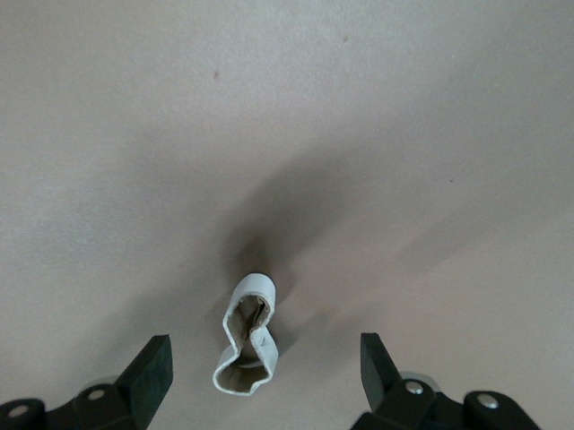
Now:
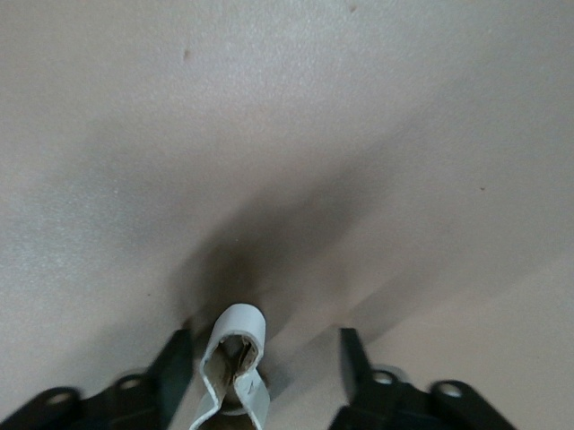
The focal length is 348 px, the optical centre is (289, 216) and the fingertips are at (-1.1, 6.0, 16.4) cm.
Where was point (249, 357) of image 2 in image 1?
[263, 315]
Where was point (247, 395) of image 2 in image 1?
[260, 346]
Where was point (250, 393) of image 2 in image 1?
[263, 346]
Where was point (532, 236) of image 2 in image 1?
[494, 219]
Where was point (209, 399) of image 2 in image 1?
[230, 350]
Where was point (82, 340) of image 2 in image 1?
[125, 303]
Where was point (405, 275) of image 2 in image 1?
[390, 251]
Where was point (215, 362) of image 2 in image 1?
[235, 320]
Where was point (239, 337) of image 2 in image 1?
[255, 298]
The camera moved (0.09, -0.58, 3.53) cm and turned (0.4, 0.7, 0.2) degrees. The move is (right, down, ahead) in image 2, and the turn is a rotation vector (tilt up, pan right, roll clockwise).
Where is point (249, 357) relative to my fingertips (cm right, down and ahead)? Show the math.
In image 1: (263, 315)
Lens distortion: small
Corrected for the turn = (263, 315) rotated by (-0.4, -0.7, -0.2) degrees = (259, 318)
Shift in y = 318 - 357 = -39 px
Pixels from centre = 318 - 216 = 102 px
Depth = (focal length · move down - pixels from centre · move ahead) / shift = (348 · (-0.58) - 102 · 3.53) / (-39) = (-201.84 - 360.06) / (-39) = -561.9 / (-39) = 14.4 cm
Right of the camera = (x - centre x) · depth / focal length = (249 - 289) · 14.4 / 348 = -1.7 cm
Down from the camera = (y - centre y) · depth / focal length = (357 - 216) · 14.4 / 348 = 5.8 cm
Offset = (right, down, depth) - fingertips = (-1.7, 5.8, 14.4) - (-1.1, 6.0, 16.4) = (-0.6, -0.2, -2.0) cm
Between the fingers? yes
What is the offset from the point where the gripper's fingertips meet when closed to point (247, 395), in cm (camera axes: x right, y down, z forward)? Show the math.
In image 1: (260, 346)
Lens distortion: small
Corrected for the turn = (260, 346) rotated by (-0.4, -0.7, -0.2) degrees = (256, 349)
Shift in y = 349 - 395 = -46 px
Pixels from centre = 349 - 216 = 133 px
Depth = (focal length · move down - pixels from centre · move ahead) / shift = (348 · (-0.58) - 133 · 3.53) / (-46) = (-201.84 - 469.49) / (-46) = -671.33 / (-46) = 14.6 cm
Right of the camera = (x - centre x) · depth / focal length = (247 - 289) · 14.6 / 348 = -1.8 cm
Down from the camera = (y - centre y) · depth / focal length = (395 - 216) · 14.6 / 348 = 7.5 cm
Offset = (right, down, depth) - fingertips = (-1.8, 7.5, 14.6) - (-1.1, 6.0, 16.4) = (-0.7, 1.5, -1.8) cm
Between the fingers? maybe
